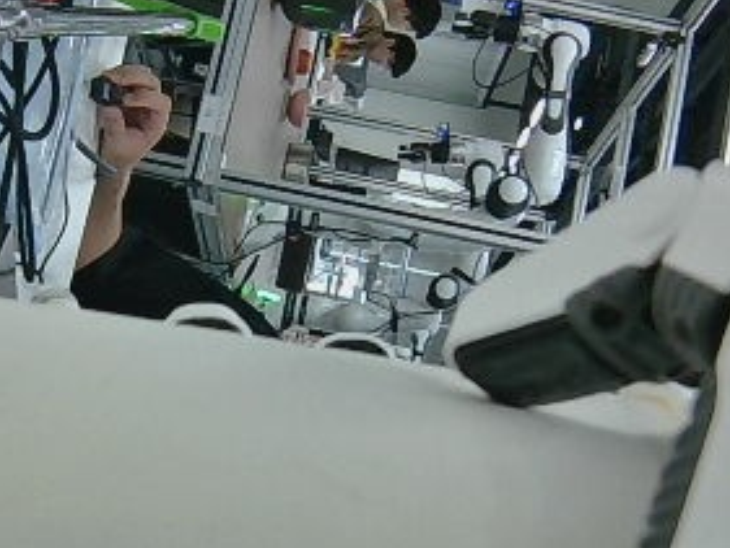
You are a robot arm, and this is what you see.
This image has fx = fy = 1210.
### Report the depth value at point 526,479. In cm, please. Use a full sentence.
The camera sees point 526,479 at a depth of 12.7cm.

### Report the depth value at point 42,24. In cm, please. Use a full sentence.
The camera sees point 42,24 at a depth of 65.3cm.

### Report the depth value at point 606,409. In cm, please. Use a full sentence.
The camera sees point 606,409 at a depth of 13.7cm.

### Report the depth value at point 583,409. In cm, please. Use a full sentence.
The camera sees point 583,409 at a depth of 13.6cm.

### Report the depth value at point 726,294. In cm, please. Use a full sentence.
The camera sees point 726,294 at a depth of 10.8cm.

